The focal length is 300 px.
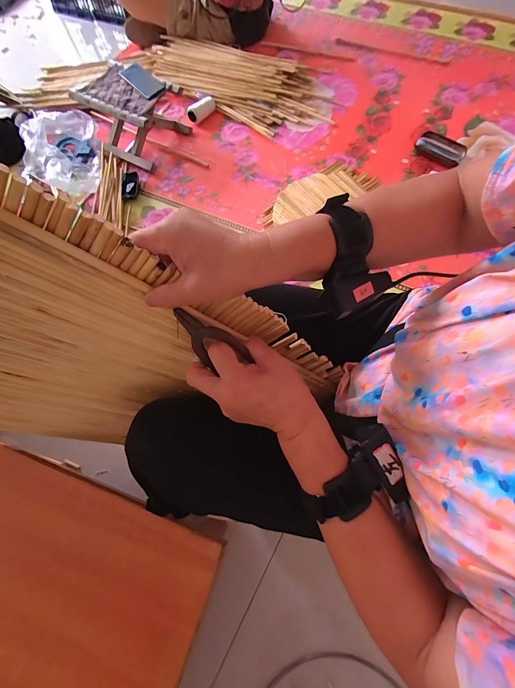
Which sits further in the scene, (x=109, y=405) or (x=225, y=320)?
(x=109, y=405)

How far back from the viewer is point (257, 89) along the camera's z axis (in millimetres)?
1068

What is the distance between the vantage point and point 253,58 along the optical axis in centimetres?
107.8

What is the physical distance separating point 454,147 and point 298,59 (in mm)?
700

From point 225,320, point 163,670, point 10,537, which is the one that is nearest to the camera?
point 225,320

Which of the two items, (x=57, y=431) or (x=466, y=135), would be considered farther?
(x=466, y=135)

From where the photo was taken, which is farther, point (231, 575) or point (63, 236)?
point (231, 575)

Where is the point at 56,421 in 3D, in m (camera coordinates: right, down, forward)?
(-0.331, 0.128, 0.488)

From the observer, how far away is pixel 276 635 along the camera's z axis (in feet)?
2.05

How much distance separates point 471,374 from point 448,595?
18.7cm

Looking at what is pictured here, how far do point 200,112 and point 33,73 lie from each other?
83.9 centimetres

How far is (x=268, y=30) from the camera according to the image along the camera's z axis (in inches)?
46.58

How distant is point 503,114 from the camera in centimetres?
105.0

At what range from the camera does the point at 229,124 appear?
3.544 feet

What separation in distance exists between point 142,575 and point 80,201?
40.74 inches

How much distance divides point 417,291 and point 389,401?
22.1cm

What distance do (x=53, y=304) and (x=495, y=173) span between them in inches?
15.11

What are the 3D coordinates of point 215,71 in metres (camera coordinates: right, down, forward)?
(-0.152, -0.974, 1.058)

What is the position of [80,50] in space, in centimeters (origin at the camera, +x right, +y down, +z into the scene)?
(-85.2, -141.4, 142.4)

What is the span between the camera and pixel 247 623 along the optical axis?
634 millimetres

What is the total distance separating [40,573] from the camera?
0.44 m

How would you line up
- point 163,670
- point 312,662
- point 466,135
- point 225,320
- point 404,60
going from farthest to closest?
point 404,60 → point 466,135 → point 312,662 → point 163,670 → point 225,320

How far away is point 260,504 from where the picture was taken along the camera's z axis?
37.3cm
